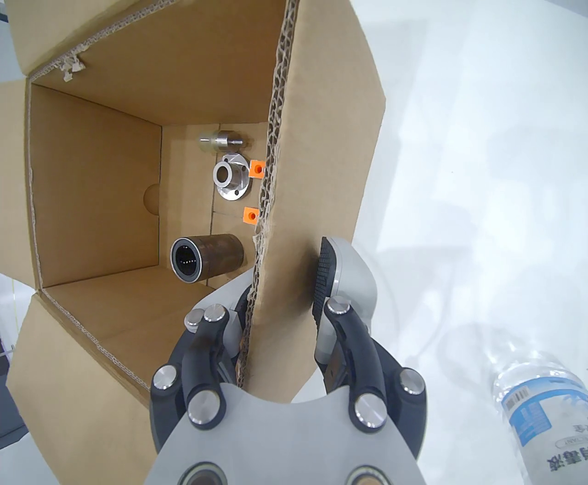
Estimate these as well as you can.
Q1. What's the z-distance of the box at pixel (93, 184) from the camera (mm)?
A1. About 256 mm

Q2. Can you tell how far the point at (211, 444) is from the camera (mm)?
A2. About 54 mm

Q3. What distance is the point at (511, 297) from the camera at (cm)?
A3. About 17.3 cm

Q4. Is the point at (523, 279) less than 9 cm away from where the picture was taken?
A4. No

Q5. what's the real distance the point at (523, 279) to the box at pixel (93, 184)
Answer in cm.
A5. About 43.9 cm

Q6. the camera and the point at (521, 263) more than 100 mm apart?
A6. Yes

